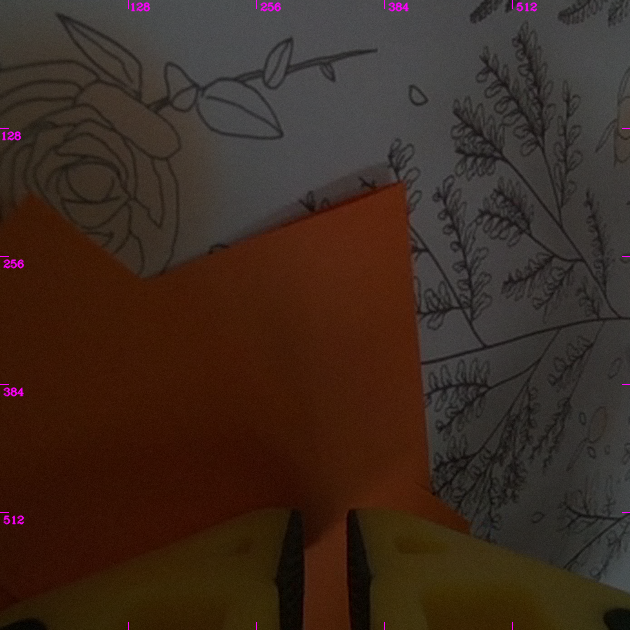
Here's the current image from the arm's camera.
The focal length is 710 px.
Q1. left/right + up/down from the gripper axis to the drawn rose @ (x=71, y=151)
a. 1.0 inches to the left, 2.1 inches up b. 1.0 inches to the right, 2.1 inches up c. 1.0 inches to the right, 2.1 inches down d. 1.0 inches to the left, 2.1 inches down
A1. a

